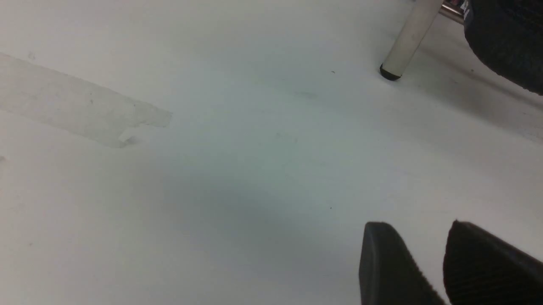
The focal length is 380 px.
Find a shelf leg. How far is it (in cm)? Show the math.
Pixel: (407, 40)
Opposite edges: (400, 31), (421, 42)
Apparent size = √((421 − 400)² + (42 − 31)²) = 24 px
Actual size ≈ 2.2 cm
Distance = focal length × actual size / apparent size = 380 × 2.2 / 24 = 34.8 cm
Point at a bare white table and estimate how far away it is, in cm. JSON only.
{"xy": [212, 191], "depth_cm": 24.6}
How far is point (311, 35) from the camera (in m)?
0.409
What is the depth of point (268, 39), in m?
0.381
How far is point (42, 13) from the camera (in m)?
0.314
